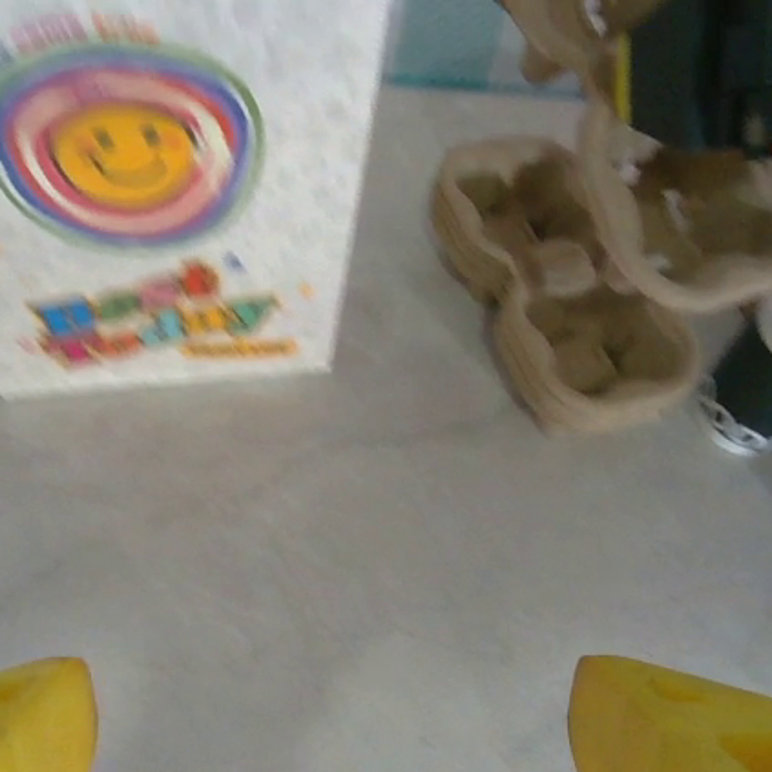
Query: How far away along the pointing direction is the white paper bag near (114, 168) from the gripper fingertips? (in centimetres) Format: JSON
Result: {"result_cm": 25.2}
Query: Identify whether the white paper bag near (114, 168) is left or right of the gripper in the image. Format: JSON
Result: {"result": "left"}
